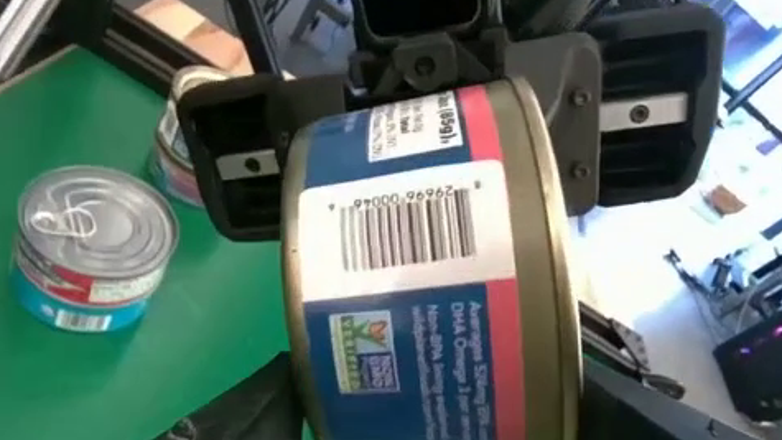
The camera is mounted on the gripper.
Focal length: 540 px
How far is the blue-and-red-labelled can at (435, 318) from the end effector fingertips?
3.0 centimetres.
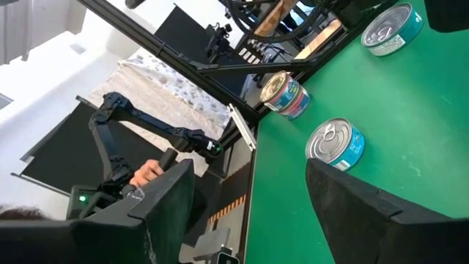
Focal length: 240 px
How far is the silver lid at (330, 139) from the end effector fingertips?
29.1 centimetres.
